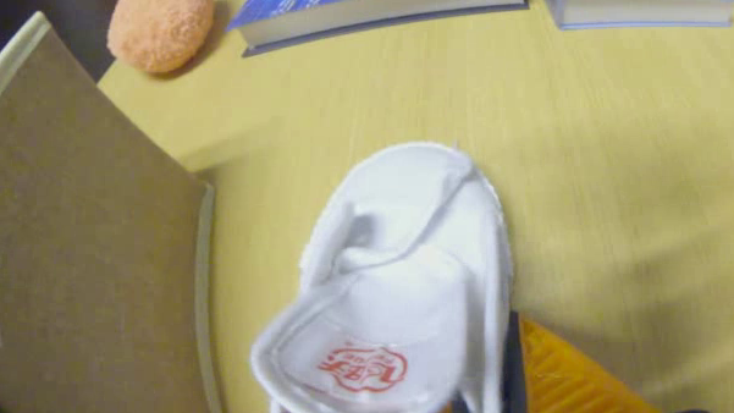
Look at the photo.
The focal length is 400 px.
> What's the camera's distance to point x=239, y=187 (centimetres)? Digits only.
25.9
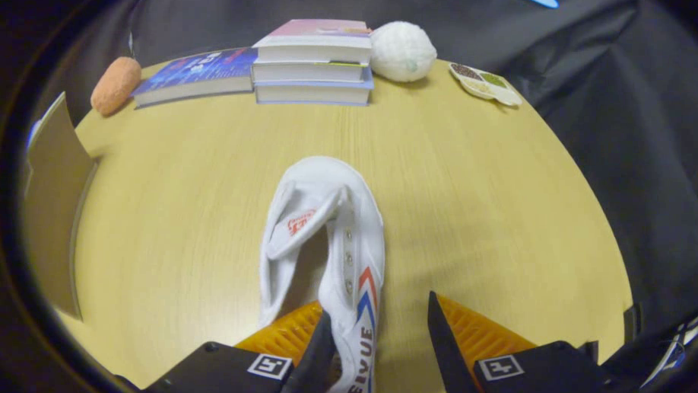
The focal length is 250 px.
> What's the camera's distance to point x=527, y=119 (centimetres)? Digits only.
42.7
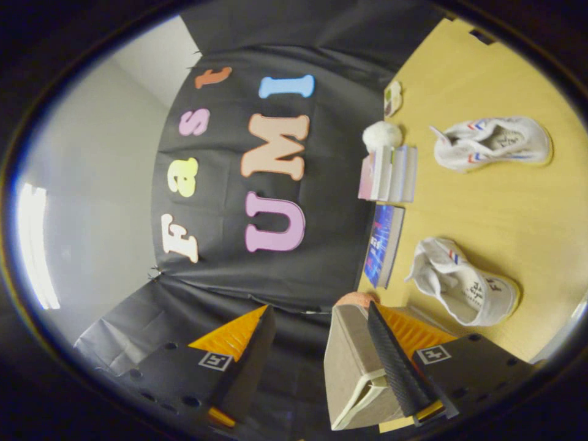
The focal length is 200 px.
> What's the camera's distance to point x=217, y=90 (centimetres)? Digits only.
93.0
